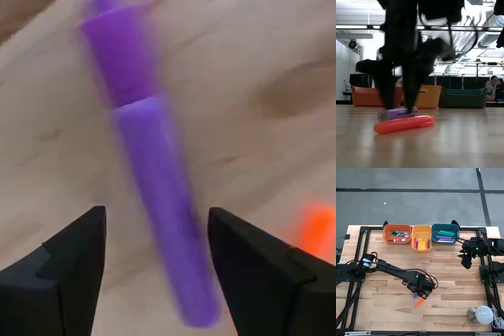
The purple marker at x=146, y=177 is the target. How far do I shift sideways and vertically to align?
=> Left by 0.6 centimetres, up by 1.6 centimetres.
